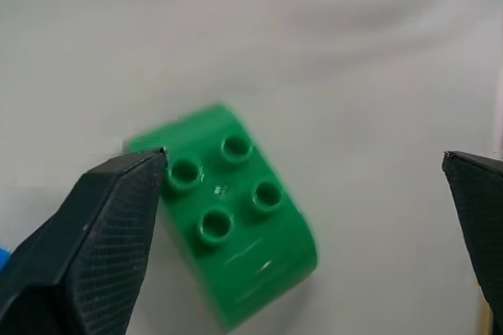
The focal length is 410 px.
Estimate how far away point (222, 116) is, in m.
0.128
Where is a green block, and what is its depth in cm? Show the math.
Location: (243, 232)
Edge pixels: (178, 120), (277, 297)
Apparent size = √((277 - 178)² + (297 - 120)²) = 203 px
Physical size ≈ 5.9 cm
Depth = focal length × physical size / apparent size = 410 × 5.9 / 203 = 11.9 cm
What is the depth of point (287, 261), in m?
0.110
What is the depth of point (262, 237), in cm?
11.0
